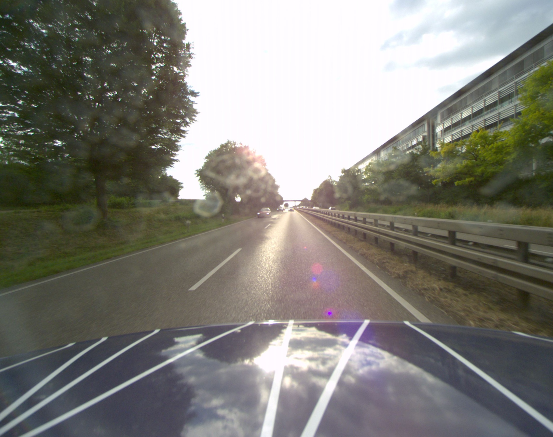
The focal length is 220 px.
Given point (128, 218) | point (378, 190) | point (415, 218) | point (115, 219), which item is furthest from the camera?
point (378, 190)

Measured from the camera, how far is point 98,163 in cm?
1209

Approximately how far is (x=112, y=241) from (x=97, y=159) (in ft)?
13.6

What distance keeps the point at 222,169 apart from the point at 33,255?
951 inches

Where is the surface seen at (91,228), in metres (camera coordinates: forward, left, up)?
(12.40, 9.54, -0.50)

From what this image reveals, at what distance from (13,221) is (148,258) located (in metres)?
6.80

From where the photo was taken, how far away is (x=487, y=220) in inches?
665

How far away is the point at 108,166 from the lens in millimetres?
11303

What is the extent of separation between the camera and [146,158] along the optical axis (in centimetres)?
1345

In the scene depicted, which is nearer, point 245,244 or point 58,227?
point 245,244

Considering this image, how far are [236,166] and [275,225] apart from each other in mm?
16617

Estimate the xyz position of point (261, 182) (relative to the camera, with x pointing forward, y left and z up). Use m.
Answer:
(50.21, 3.23, 8.14)

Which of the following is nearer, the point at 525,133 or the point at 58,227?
the point at 58,227

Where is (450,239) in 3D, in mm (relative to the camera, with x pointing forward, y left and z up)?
(3917, -3216, -393)

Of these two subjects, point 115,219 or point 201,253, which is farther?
point 115,219

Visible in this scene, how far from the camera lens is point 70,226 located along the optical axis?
1175cm

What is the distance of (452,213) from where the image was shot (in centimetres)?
2095

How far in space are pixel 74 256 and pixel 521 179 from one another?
34.8 metres

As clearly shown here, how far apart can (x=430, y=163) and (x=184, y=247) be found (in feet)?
125

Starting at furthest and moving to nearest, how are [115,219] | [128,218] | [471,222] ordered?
[471,222], [128,218], [115,219]

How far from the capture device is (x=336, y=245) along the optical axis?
350 inches

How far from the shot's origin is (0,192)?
14.2 meters

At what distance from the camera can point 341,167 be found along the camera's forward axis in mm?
60316
